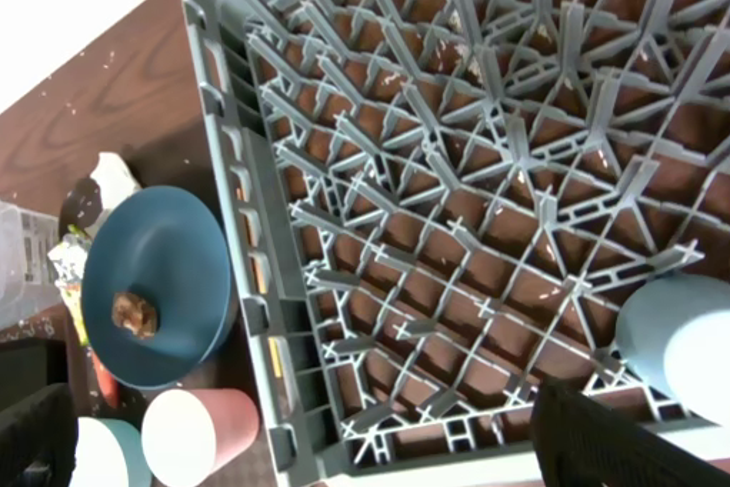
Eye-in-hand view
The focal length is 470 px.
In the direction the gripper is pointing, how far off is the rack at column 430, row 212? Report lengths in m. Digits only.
0.290

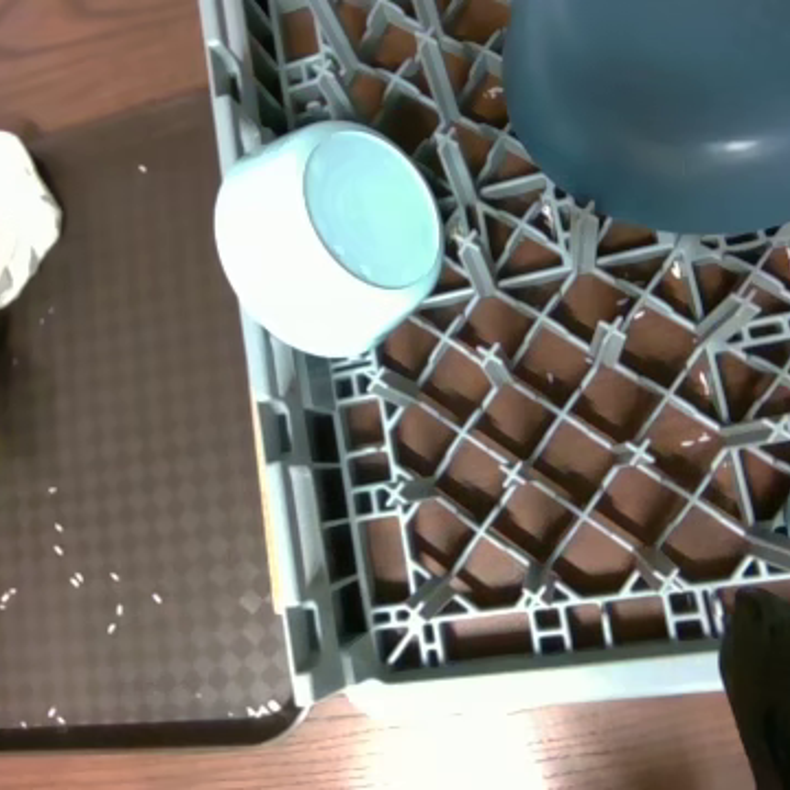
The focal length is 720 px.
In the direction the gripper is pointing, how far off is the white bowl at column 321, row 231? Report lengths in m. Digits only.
0.247

